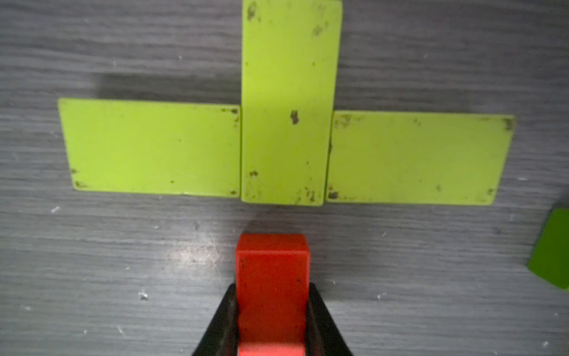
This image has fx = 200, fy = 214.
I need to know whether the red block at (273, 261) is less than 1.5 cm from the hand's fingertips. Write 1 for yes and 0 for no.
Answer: 0
